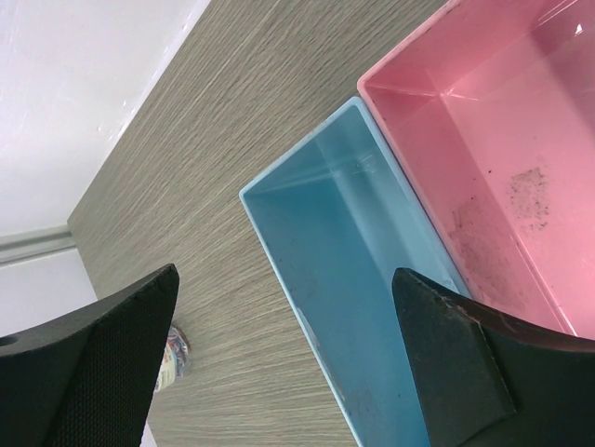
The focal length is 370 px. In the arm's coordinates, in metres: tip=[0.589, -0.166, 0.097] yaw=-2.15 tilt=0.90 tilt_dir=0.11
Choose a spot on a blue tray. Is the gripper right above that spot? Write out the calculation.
Blue tray: pixel (339, 219)
Spot straight below the gripper: (371, 235)
Error right in the picture: about -0.012 m
Error up in the picture: about 0.010 m
Picture right, in the arm's axes = (cos(yaw), sin(yaw)) = (cos(-2.15), sin(-2.15)) = (-0.547, -0.837)
Picture up, in the arm's axes = (-sin(yaw), cos(yaw)) = (0.837, -0.547)
Move = error right * picture right + error up * picture up = -0.012 * (-0.547, -0.837) + 0.010 * (0.837, -0.547) = (0.015, 0.005) m
New position = tip + move = (0.589, -0.166) + (0.015, 0.005) = (0.604, -0.161) m
Length of the move = sqrt(0.015^2 + 0.005^2) = 0.016 m
Lined up (within 0.02 m)? 0.016 < 0.02, so yes
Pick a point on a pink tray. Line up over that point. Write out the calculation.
Pink tray: pixel (482, 101)
Spot straight below the gripper: (371, 235)
Error right in the picture: about 0.051 m
Error up in the picture: about 0.068 m
Picture right, in the arm's axes = (cos(yaw), sin(yaw)) = (cos(-2.15), sin(-2.15)) = (-0.547, -0.837)
Picture up, in the arm's axes = (-sin(yaw), cos(yaw)) = (0.837, -0.547)
Move = error right * picture right + error up * picture up = 0.051 * (-0.547, -0.837) + 0.068 * (0.837, -0.547) = (0.029, -0.080) m
New position = tip + move = (0.589, -0.166) + (0.029, -0.080) = (0.618, -0.246) m
Length of the move = sqrt(0.029^2 + (-0.080)^2) = 0.085 m
Lined up already (within 0.02 m)? 0.085 >= 0.02, so no
